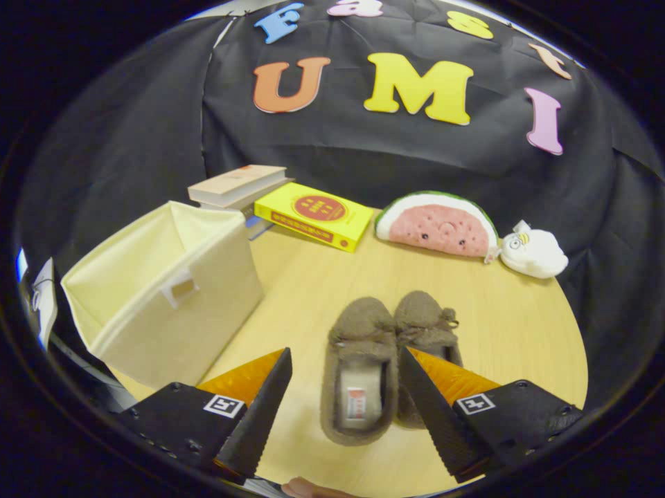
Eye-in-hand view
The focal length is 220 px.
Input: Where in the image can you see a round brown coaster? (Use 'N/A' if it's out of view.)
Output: N/A
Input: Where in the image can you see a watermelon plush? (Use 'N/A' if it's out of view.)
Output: x=436, y=225
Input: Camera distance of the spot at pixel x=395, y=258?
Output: Roughly 46.7 cm
